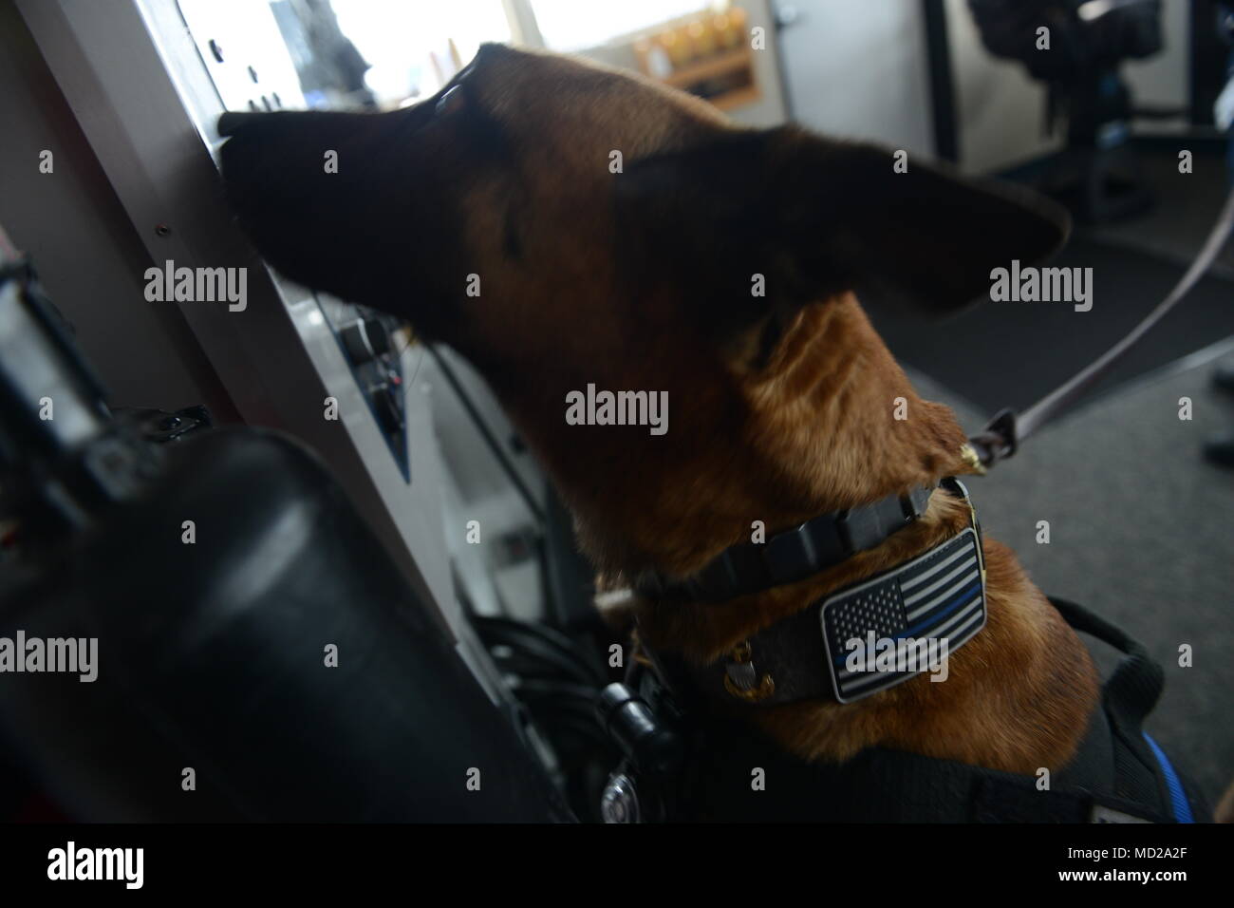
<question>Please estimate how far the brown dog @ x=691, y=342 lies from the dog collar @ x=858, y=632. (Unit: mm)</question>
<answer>123 millimetres.</answer>
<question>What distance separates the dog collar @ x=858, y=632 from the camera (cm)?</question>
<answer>33.0 centimetres.</answer>
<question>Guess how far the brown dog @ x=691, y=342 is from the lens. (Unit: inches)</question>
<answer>13.5 inches.</answer>
